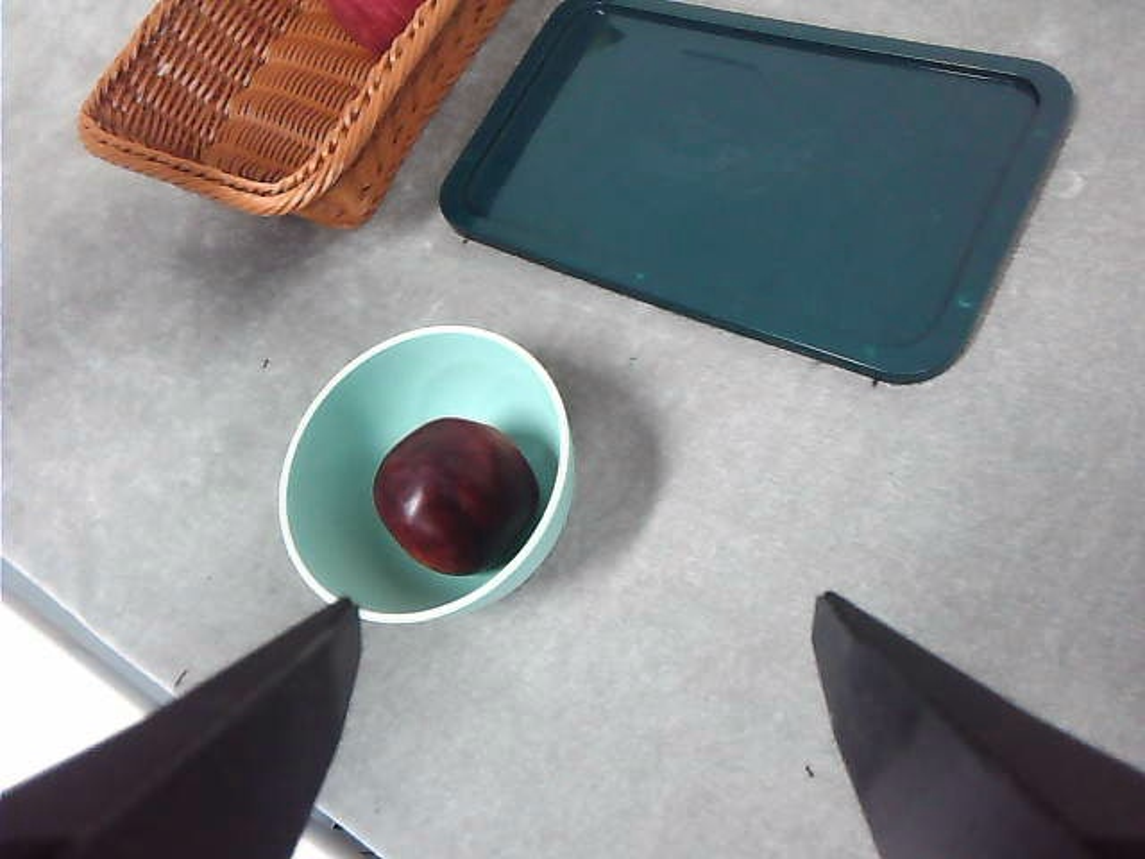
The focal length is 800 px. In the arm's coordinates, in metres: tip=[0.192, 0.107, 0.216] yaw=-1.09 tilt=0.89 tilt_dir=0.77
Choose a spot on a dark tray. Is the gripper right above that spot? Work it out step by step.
Dark tray: pixel (761, 170)
Where the gripper would land: (760, 746)
Gap right in the image ~ 0.024 m
Gap up in the image ~ 0.249 m
Image right, in the arm's axes = (cos(yaw), sin(yaw)) = (cos(-1.09), sin(-1.09)) = (0.462, -0.887)
Image up, in the arm's axes = (-sin(yaw), cos(yaw)) = (0.887, 0.462)
Move = gap right * image right + gap up * image up = 0.024 * (0.462, -0.887) + 0.249 * (0.887, 0.462) = (0.232, 0.094) m
Target = tip + move = (0.192, 0.107) + (0.232, 0.094) = (0.424, 0.201) m
Length of the move = sqrt(0.232**2 + 0.094**2) = 0.250 m
Lined up (within 0.02 m)? 0.250 >= 0.02, so no
